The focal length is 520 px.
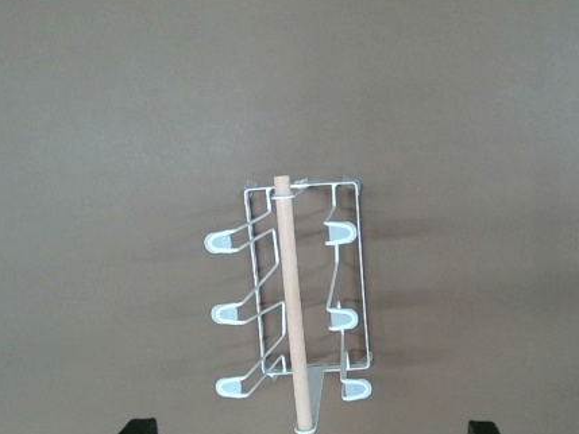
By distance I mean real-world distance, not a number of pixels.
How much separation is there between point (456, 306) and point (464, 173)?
0.528 ft

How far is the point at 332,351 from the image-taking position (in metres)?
0.637

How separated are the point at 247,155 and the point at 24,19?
11.58 inches

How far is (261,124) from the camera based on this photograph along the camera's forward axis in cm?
62.2

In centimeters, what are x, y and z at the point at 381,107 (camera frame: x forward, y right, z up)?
(60.3, 10.6, 12.6)

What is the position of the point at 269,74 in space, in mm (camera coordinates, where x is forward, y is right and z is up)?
(615, -21, 162)

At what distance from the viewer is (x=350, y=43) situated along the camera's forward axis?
0.601 metres

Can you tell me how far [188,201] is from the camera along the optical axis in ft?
2.105

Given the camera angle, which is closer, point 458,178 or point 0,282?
point 458,178

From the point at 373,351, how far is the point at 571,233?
0.910ft

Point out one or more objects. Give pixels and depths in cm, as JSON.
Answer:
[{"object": "holder", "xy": [304, 398], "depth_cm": 46.1}]

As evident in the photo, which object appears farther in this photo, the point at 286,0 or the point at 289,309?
the point at 286,0

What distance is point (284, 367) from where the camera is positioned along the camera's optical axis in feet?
2.102

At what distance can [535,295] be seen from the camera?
1.970ft

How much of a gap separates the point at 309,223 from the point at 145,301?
0.743 feet

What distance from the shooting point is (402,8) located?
23.23 inches

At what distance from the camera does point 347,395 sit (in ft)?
1.556

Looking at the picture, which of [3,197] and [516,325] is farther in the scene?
[3,197]
